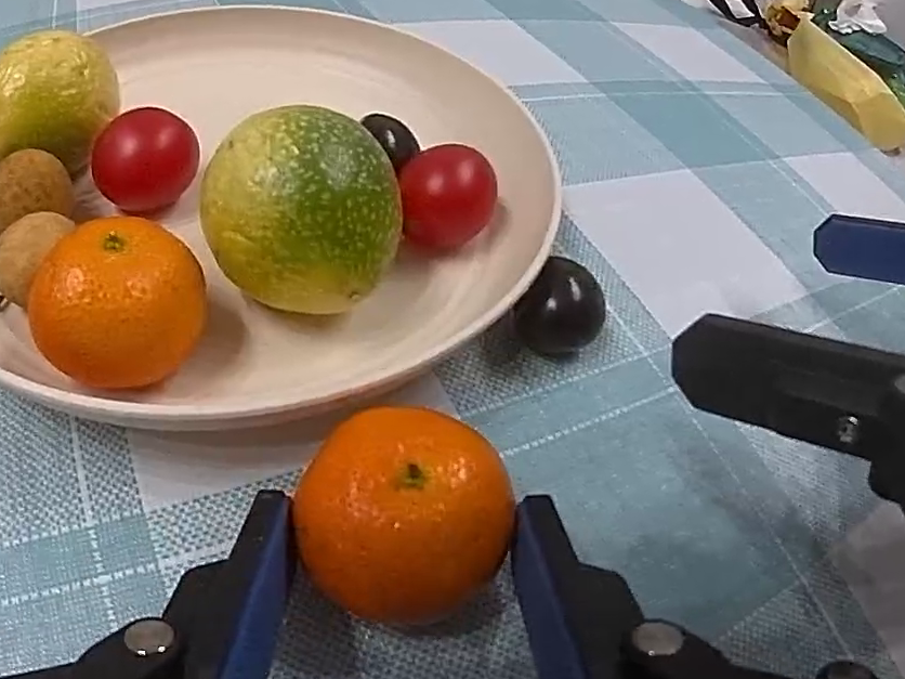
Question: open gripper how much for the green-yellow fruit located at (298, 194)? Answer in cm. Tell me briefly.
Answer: The green-yellow fruit located at (298, 194) is roughly 4.6 cm across.

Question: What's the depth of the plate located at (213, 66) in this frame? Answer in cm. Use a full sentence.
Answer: Along the camera's viewing axis, the plate located at (213, 66) is 24.3 cm out.

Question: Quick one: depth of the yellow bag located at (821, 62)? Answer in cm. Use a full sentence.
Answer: The camera is separated from the yellow bag located at (821, 62) by 52.1 cm.

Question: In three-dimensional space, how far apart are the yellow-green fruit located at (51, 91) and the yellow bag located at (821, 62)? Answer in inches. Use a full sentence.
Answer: The actual distance between the yellow-green fruit located at (51, 91) and the yellow bag located at (821, 62) is close to 25.9 in.

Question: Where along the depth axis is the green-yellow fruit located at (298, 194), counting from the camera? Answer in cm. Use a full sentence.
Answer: The green-yellow fruit located at (298, 194) appears at a camera distance of 13.7 cm.

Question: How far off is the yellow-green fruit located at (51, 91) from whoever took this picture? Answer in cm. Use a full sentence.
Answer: The yellow-green fruit located at (51, 91) has a depth from the camera of 16.4 cm.

